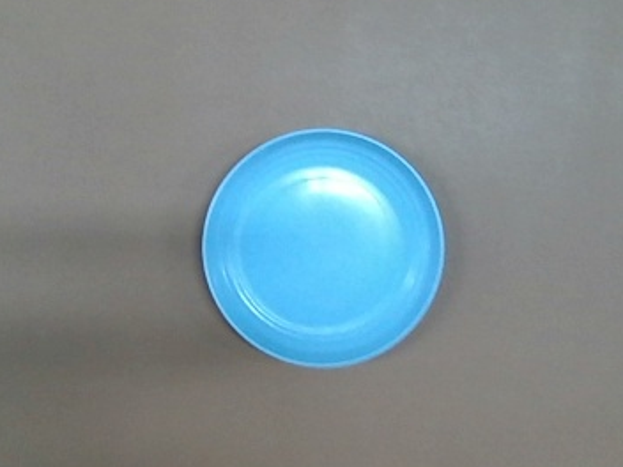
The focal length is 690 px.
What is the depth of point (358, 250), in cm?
58.0
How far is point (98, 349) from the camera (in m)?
0.605
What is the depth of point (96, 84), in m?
0.570
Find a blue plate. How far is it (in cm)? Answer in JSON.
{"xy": [323, 230], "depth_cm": 57.8}
